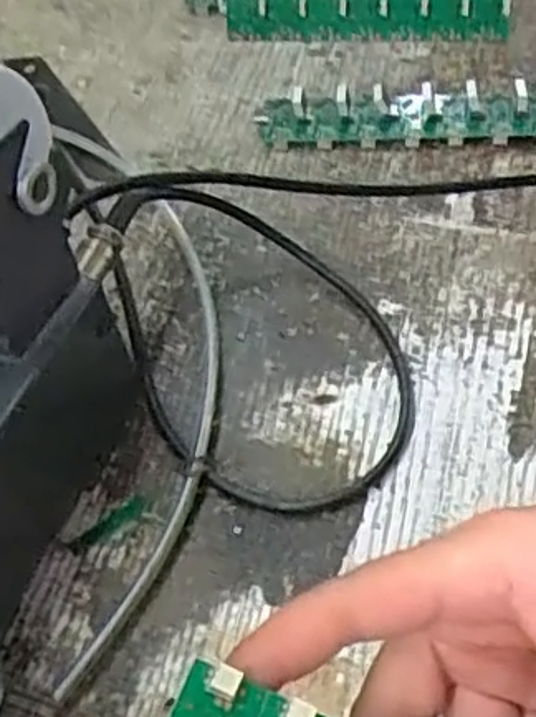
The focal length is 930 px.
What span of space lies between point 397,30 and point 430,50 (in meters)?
0.019

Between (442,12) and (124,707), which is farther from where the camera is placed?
(442,12)

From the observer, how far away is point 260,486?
332 mm

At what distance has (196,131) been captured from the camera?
0.436m

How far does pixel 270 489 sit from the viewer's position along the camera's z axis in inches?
13.05

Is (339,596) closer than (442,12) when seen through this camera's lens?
Yes

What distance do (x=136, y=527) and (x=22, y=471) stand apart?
0.151 ft

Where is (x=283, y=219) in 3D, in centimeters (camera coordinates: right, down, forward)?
(0.7, -5.9, 40.2)

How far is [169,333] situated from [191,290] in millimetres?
21

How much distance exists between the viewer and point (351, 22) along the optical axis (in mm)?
453

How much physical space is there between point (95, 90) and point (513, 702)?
0.335 metres

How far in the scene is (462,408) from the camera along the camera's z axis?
343 millimetres

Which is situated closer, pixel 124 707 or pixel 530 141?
pixel 124 707

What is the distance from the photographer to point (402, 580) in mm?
228

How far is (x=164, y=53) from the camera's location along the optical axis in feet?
1.522

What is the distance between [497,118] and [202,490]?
215 millimetres

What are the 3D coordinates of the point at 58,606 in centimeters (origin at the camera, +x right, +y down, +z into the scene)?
(-7.0, 8.3, 31.8)

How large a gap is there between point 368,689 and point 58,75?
0.339 m

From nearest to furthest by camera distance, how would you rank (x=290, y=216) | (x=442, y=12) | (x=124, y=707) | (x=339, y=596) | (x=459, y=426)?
1. (x=339, y=596)
2. (x=124, y=707)
3. (x=459, y=426)
4. (x=290, y=216)
5. (x=442, y=12)

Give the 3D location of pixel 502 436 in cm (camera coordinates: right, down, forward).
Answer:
(8.6, 2.9, 33.5)

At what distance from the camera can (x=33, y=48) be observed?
47.3 centimetres

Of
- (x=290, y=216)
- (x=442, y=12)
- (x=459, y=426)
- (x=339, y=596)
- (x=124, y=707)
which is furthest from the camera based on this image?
(x=442, y=12)

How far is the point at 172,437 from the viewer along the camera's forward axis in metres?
0.348
